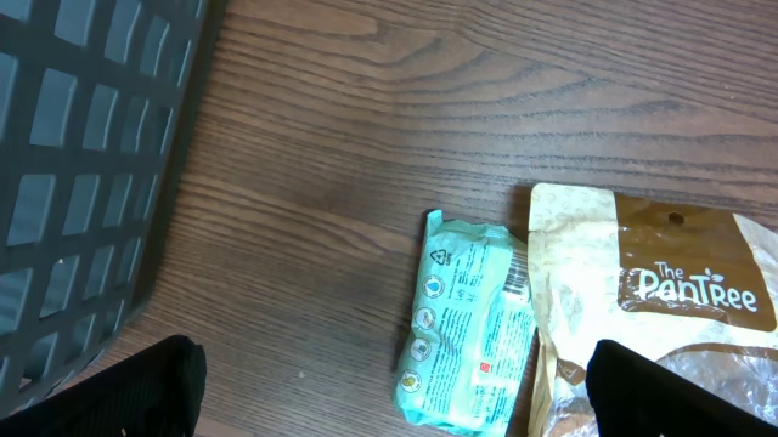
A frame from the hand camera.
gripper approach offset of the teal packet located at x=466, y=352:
100 mm
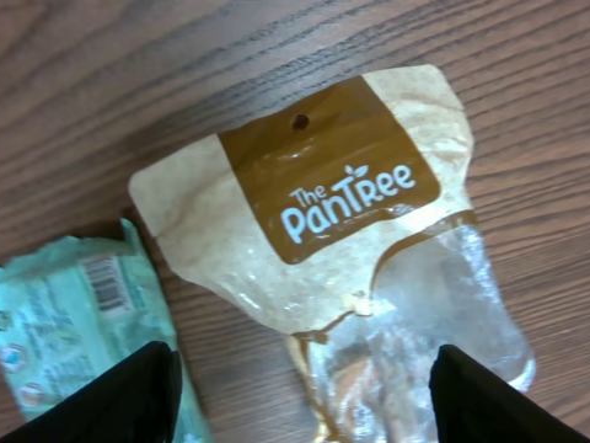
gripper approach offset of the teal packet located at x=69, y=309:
71 mm
